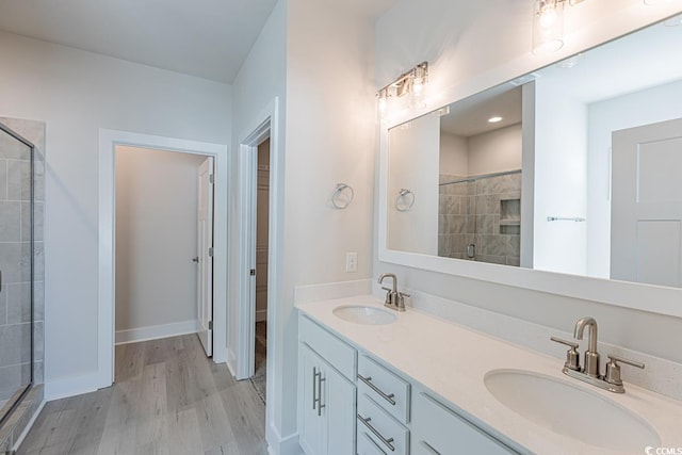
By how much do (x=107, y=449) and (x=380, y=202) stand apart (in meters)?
2.19

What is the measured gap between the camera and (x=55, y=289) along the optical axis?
2.34 m

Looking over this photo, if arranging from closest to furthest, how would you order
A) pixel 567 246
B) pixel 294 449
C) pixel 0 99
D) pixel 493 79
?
pixel 567 246 < pixel 493 79 < pixel 294 449 < pixel 0 99

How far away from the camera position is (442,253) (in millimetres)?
1586

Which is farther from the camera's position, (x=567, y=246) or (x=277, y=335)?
(x=277, y=335)

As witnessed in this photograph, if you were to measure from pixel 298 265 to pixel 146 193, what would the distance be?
2638 mm

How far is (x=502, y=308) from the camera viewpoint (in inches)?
50.9

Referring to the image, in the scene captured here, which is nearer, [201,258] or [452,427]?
[452,427]

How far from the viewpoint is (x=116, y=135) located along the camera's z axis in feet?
8.26

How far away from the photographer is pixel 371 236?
2029 millimetres

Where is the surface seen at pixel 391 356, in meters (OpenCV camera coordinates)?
(0.18, 0.46, 1.10)

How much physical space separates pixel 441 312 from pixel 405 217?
0.58 meters

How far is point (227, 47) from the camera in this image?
233 cm

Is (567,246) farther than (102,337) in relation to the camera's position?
No

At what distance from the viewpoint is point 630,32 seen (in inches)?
37.0

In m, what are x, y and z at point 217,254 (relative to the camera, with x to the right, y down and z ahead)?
(-1.15, 0.25, 2.91)

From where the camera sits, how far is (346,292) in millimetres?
1926

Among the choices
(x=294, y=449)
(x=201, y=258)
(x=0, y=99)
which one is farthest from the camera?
(x=201, y=258)

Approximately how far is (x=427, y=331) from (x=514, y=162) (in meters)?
0.81

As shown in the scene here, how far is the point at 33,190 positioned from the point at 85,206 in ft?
1.01

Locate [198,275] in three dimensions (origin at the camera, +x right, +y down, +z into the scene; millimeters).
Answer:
(-1634, 551, 3564)

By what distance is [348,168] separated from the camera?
1929 mm

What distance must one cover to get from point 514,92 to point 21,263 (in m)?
3.16
